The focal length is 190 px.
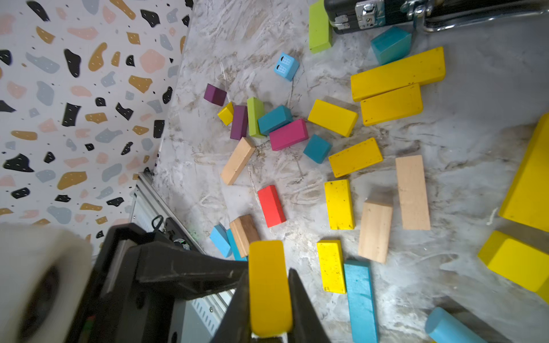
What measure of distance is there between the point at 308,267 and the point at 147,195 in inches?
20.31

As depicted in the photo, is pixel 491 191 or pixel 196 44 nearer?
pixel 491 191

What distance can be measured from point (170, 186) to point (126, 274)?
1.489ft

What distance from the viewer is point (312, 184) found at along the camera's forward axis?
0.943 ft

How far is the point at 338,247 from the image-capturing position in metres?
0.252

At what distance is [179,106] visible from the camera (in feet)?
1.610

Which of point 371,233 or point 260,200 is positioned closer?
point 371,233

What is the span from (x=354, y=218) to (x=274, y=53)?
278 mm

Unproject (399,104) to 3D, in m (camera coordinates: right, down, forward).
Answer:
(0.146, -0.070, 0.216)

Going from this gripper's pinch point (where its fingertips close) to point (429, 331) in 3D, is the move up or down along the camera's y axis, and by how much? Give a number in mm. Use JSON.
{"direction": "down", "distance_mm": 99}

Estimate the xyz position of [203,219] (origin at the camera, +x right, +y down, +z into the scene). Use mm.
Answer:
(-149, 102, 431)

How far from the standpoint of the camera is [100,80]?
1.508ft

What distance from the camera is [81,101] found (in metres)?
0.450

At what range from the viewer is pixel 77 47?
0.412 metres

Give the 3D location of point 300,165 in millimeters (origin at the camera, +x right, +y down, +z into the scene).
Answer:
(47, -7, 299)

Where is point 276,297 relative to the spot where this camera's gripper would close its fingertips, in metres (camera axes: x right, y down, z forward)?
(0.002, -0.008, -0.026)

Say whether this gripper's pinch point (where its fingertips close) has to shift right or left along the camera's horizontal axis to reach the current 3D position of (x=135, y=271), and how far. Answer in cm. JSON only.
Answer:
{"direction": "left", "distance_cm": 7.2}

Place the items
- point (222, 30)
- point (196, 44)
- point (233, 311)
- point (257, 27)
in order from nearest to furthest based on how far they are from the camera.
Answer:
point (233, 311), point (257, 27), point (222, 30), point (196, 44)

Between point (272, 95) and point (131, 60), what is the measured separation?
410 millimetres

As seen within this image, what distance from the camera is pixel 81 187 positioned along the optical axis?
0.523 metres

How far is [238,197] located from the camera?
37.1 cm

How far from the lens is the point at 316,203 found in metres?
0.284

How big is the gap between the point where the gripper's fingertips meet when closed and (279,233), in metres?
0.228

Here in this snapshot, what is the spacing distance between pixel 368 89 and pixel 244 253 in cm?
28.8

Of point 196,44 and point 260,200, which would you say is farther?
point 196,44

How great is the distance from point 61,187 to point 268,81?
58.4 cm

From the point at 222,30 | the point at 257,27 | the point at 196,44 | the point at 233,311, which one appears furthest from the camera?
the point at 196,44
